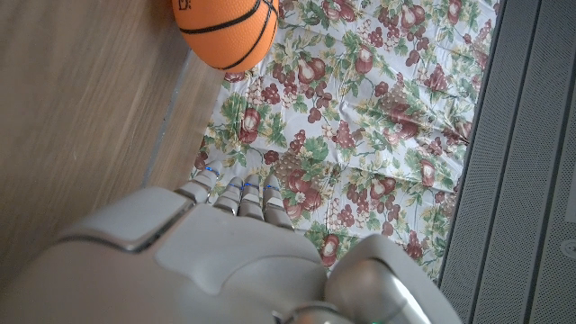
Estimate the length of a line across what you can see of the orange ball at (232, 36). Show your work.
Physical size ≈ 9.2 cm
Edge pixels: (184, 36), (274, 36)
Size in pixels = 274 - 184 = 90 px
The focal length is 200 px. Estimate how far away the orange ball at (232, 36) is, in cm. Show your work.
Depth = focal length * physical size / size in pixels = 200 * 9.2 / 90 = 20.4 cm
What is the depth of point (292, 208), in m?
0.587
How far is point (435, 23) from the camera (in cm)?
68.3
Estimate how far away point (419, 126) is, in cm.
67.5
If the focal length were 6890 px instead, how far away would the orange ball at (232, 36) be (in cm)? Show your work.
Depth = focal length * physical size / size in pixels = 6890 * 9.2 / 90 = 704.3 cm
